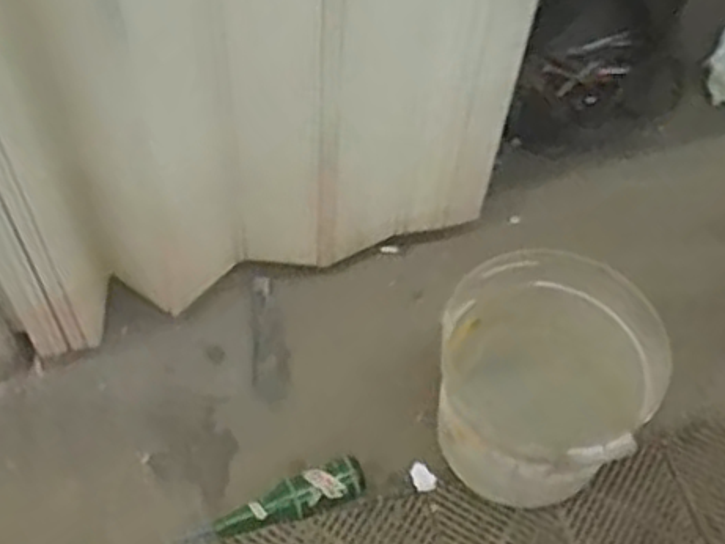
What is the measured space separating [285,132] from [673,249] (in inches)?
32.29

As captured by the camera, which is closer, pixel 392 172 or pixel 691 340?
pixel 392 172

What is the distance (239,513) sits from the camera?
4.924ft

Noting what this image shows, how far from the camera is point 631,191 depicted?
188.3cm

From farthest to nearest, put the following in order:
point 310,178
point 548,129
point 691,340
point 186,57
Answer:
point 548,129
point 691,340
point 310,178
point 186,57

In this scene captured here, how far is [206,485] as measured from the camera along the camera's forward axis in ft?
5.20

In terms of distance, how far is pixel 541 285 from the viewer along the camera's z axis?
59.24 inches

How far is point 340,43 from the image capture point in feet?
4.21

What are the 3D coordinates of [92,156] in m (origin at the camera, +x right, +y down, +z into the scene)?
(-0.396, -0.169, 1.395)

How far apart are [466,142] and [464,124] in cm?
4.4

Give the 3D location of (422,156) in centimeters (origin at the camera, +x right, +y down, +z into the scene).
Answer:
(9.4, -18.2, 152.9)

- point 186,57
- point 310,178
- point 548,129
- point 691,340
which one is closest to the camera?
point 186,57

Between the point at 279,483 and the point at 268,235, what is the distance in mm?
406

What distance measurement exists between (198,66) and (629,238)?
0.91m

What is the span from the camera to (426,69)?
1.37 m

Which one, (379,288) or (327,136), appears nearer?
(327,136)

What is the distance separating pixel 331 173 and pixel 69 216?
15.95 inches

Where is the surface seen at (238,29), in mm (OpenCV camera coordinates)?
(-167, -326, 1291)

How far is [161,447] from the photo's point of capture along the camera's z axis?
5.202ft

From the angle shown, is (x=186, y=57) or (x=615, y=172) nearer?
(x=186, y=57)

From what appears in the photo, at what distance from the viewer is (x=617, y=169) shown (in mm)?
1905

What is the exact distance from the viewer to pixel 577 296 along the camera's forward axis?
1.47 metres

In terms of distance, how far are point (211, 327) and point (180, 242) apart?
6.72 inches
